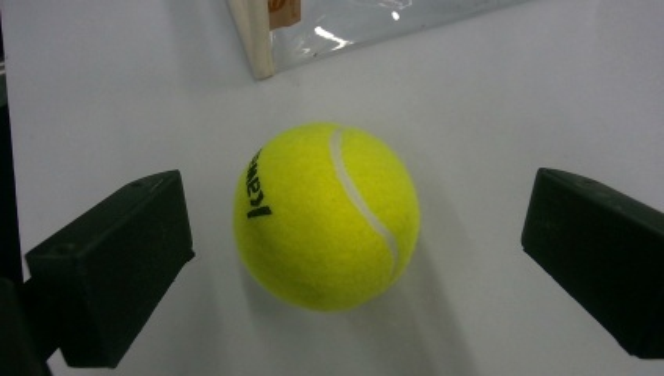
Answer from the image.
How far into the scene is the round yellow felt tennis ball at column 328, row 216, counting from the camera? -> 9.5cm
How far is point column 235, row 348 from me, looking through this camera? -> 14.2cm
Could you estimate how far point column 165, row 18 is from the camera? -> 20.2cm
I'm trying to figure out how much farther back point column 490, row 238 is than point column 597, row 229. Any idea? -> 8.4cm
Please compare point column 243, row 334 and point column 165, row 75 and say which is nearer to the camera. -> Point column 243, row 334
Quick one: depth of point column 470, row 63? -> 18.4cm
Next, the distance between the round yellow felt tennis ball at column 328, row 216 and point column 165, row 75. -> 14.9cm
